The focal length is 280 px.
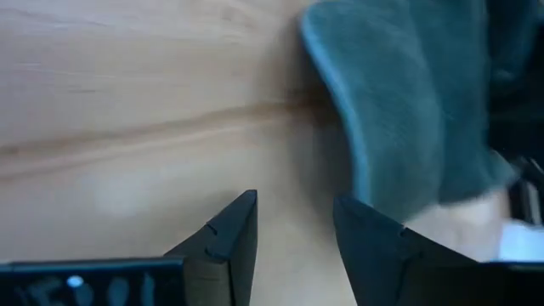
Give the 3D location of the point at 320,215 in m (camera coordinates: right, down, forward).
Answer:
(0.024, 0.031, 0.143)

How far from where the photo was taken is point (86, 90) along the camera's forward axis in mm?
83

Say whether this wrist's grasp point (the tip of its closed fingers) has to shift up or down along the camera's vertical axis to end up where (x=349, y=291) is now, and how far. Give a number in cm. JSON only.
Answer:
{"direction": "down", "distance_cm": 5.7}

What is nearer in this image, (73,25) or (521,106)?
(73,25)

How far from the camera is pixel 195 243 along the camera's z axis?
65 millimetres

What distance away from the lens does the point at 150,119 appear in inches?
3.70

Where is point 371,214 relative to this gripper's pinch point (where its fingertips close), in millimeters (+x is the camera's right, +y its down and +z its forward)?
(19, -1, -26)

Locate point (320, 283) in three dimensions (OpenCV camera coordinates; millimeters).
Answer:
(24, 65, 140)

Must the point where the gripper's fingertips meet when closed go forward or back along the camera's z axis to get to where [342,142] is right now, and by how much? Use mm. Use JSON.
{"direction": "forward", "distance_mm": 48}

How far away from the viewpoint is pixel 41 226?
75 mm

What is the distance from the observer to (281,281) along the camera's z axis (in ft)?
0.41

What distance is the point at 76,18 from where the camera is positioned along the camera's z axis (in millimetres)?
83

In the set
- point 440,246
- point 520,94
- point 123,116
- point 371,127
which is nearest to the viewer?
point 440,246

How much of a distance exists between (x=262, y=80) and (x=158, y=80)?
0.05 meters

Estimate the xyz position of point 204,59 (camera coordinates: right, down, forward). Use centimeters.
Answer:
(-2.7, -3.8, 10.8)

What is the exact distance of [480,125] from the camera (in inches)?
7.35

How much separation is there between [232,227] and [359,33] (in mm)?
113

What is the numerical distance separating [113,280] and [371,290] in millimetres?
65

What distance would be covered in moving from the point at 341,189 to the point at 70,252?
0.12 meters

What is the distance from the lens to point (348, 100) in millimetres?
122

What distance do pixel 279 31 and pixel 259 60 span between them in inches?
0.82

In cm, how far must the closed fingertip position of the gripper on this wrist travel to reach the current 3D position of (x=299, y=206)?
2.5

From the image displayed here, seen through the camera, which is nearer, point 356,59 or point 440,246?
point 440,246

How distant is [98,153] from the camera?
8.4 cm

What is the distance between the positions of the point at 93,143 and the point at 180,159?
0.03 metres

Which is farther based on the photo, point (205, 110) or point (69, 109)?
point (205, 110)

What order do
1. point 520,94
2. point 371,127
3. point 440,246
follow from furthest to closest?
1. point 520,94
2. point 371,127
3. point 440,246
